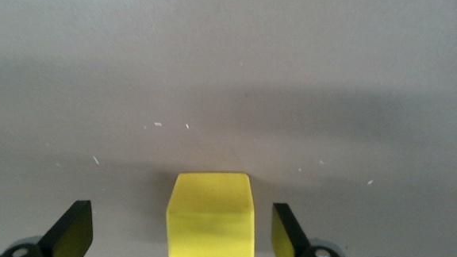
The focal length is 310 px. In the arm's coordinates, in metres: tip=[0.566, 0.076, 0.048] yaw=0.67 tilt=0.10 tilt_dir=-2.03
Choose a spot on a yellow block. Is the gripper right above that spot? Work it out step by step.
Yellow block: at (211, 208)
Where the gripper would land: (189, 194)
Offset right in the picture: about 0.013 m
Offset up in the picture: about -0.004 m
Picture right, in the arm's axes = (cos(yaw), sin(yaw)) = (cos(0.67), sin(0.67)) = (0.784, 0.621)
Picture up, in the arm's axes = (-sin(yaw), cos(yaw)) = (-0.621, 0.784)
Move = offset right * picture right + offset up * picture up = 0.013 * (0.784, 0.621) + (-0.004) * (-0.621, 0.784) = (0.013, 0.005) m
Target = tip + move = (0.566, 0.076) + (0.013, 0.005) = (0.579, 0.081) m
Distance to move = sqrt(0.013^2 + 0.005^2) = 0.014 m
Lined up (within 0.02 m)? 0.014 < 0.02, so yes
